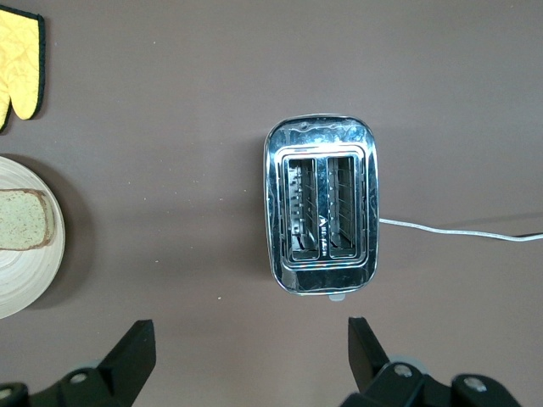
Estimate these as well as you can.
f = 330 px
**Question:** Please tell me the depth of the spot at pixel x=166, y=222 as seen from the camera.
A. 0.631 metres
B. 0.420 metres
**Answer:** A. 0.631 metres

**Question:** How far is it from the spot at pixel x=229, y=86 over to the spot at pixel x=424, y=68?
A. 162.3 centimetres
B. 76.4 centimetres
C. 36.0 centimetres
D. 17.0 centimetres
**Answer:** C. 36.0 centimetres

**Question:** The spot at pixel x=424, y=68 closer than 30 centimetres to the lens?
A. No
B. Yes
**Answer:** A. No

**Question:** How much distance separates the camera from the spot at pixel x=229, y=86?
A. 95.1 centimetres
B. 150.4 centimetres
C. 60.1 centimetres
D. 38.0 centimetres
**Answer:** C. 60.1 centimetres

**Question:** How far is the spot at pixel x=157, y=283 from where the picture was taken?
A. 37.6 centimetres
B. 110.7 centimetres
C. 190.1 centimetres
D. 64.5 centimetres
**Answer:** D. 64.5 centimetres

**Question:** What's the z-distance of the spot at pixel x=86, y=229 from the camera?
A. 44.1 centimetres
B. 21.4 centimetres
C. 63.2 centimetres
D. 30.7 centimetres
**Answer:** C. 63.2 centimetres

